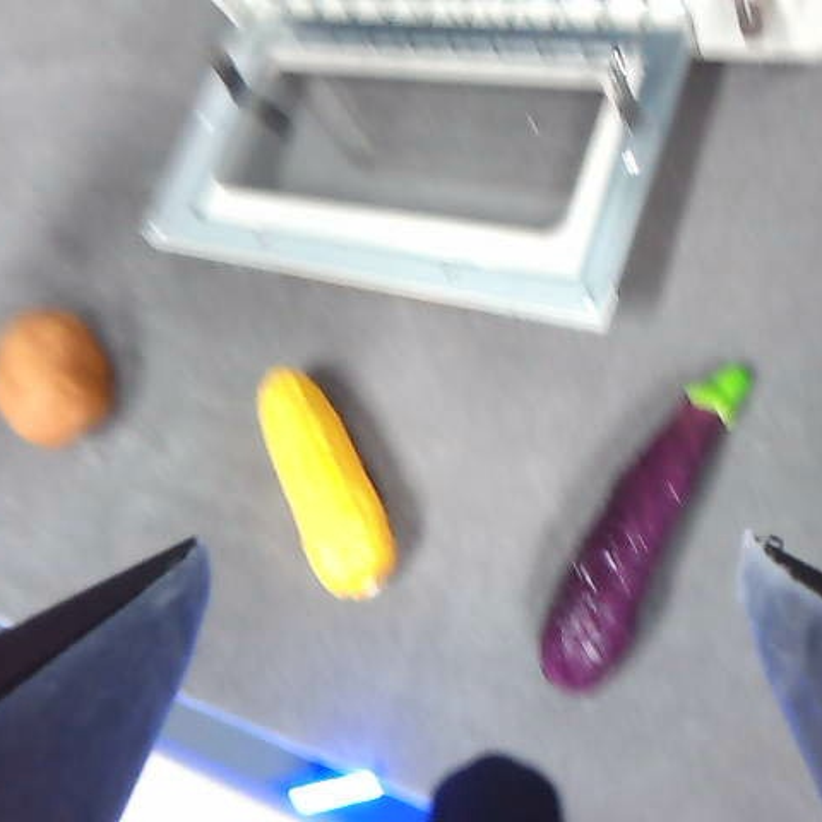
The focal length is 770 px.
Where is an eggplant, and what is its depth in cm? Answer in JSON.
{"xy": [639, 530], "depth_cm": 34.9}
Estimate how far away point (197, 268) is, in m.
0.50
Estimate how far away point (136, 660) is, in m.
0.10
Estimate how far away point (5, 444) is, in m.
0.52
